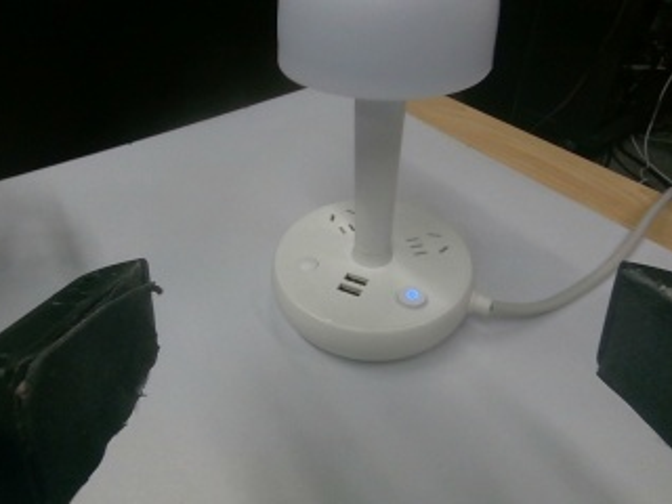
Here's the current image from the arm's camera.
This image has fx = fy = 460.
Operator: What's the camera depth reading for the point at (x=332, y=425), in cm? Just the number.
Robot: 22.3
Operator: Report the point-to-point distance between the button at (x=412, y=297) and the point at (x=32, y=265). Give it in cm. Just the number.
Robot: 26.0
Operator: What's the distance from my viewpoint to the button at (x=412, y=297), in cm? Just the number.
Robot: 24.2
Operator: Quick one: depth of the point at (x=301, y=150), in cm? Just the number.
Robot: 42.1
